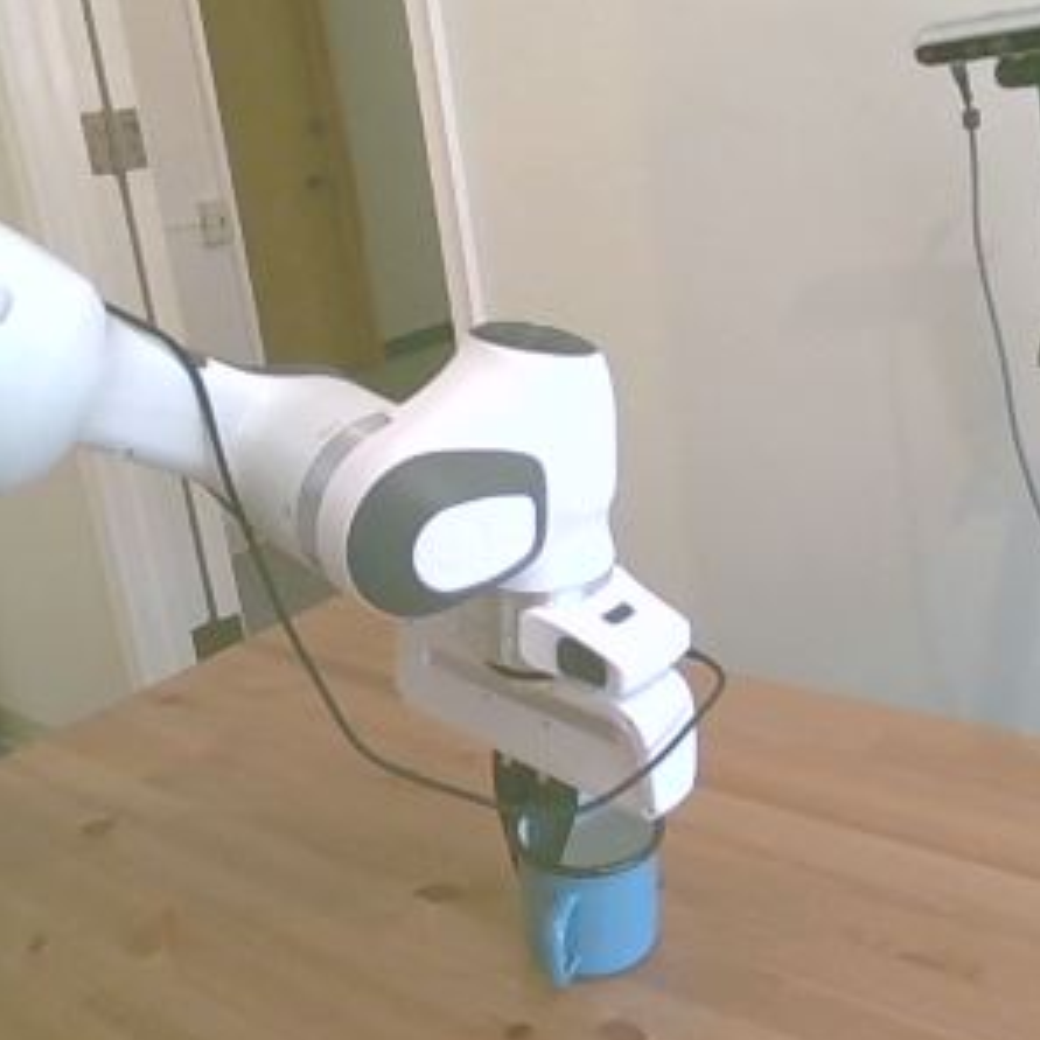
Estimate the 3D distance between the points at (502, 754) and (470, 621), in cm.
10.8
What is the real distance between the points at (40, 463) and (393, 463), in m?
0.168
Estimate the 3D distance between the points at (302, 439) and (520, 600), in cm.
14.1
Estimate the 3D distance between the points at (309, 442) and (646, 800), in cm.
25.9
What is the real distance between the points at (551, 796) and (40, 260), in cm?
43.4
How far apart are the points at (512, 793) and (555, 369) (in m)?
0.278
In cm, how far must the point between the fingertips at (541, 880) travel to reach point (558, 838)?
4.0
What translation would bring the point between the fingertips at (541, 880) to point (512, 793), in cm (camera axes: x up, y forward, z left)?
5.9, -2.4, 1.6
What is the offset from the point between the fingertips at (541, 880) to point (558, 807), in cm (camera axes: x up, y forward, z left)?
5.5, -4.0, -1.0
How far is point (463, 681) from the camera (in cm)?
80.7
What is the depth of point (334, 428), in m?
0.681
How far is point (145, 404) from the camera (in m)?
0.661
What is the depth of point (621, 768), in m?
0.743
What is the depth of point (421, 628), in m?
0.818
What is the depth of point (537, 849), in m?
0.818
